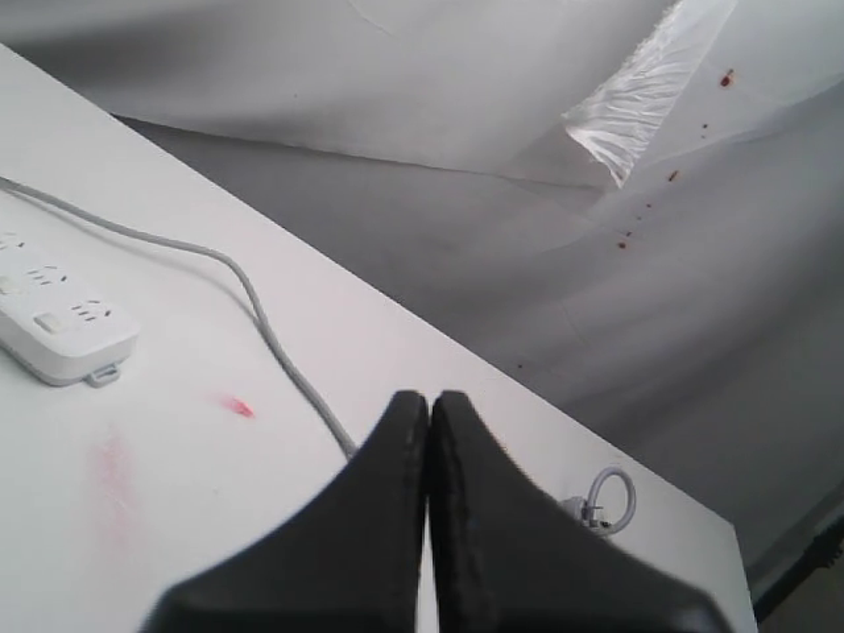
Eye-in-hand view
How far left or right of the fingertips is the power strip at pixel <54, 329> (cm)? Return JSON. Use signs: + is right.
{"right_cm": -23.3}
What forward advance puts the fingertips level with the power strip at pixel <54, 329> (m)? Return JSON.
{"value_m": 0.286}
